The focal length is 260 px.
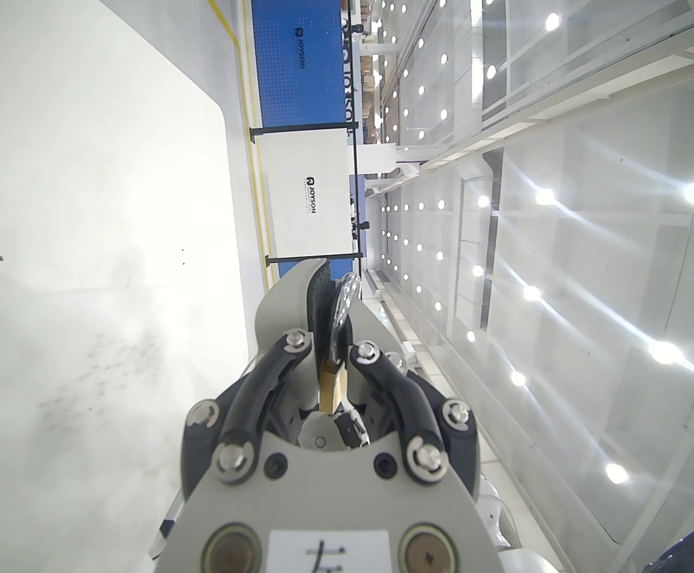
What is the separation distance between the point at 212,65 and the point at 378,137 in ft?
25.11

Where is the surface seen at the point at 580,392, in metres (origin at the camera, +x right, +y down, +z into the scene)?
(4.267, 1.860, 4.289)

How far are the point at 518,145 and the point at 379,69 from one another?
530.3 cm

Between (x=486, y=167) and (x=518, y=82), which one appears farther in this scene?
(x=486, y=167)

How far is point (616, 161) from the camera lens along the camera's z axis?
11.211 feet

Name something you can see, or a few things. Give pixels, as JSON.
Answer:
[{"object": "steel shackle", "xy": [344, 307]}]

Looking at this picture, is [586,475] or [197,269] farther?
[586,475]

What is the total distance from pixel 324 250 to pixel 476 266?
4.96 metres

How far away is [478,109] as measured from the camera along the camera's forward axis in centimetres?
544.3

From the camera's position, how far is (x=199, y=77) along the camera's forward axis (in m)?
1.79

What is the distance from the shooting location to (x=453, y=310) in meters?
7.62

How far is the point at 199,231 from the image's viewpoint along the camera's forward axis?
17.11 inches

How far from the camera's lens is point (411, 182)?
28.706ft

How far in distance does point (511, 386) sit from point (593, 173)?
4.54 m

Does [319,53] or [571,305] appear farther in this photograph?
[571,305]

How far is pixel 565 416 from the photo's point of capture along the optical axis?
458.0 centimetres

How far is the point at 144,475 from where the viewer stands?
282 millimetres

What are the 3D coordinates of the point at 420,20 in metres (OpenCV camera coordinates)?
(2.084, -6.785, 6.137)
